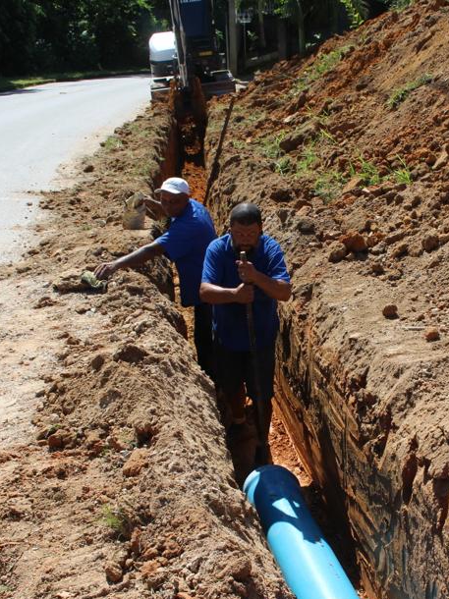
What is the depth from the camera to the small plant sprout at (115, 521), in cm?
385.9
